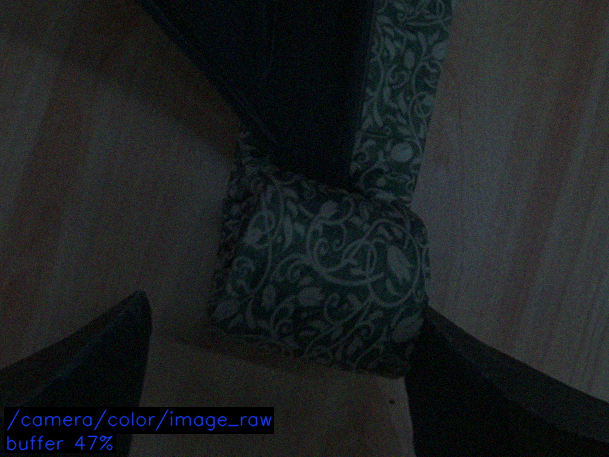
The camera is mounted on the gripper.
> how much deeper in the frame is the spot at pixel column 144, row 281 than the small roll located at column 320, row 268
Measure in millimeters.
35 mm
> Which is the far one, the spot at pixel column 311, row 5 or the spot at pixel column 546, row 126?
the spot at pixel column 546, row 126
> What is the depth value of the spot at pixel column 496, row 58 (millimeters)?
176 mm
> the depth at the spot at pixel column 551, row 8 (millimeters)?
180 mm
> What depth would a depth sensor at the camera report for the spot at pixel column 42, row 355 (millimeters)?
99 mm
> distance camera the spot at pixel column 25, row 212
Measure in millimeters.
153 mm
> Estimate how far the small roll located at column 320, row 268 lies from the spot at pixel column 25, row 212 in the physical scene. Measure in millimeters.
88 mm
